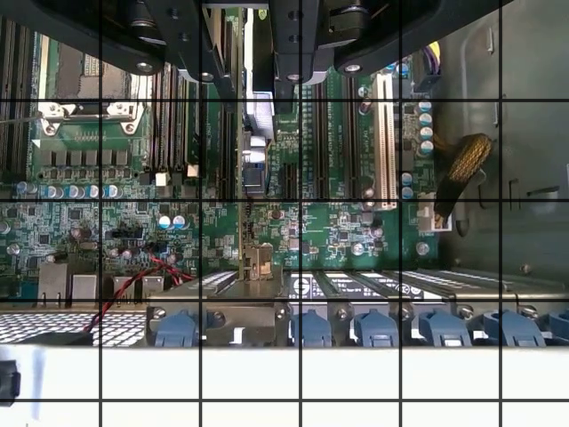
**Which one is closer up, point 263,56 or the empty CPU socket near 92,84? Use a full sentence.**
Between the empty CPU socket near 92,84 and point 263,56, the nearer to the camera turns out to be point 263,56.

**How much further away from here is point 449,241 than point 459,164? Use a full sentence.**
From the camera, point 449,241 is more distant than point 459,164 by 2.4 inches.

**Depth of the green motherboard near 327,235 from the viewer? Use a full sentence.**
In camera coordinates, the green motherboard near 327,235 has a depth of 8.9 inches.

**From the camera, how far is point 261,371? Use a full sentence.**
Point 261,371 has a depth from the camera of 2.9 inches.

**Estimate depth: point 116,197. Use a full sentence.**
In camera coordinates, point 116,197 has a depth of 8.9 inches.

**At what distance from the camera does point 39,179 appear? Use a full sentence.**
The depth at point 39,179 is 9.3 inches.

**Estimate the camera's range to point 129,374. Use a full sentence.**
The distance from the camera to point 129,374 is 2.9 inches.

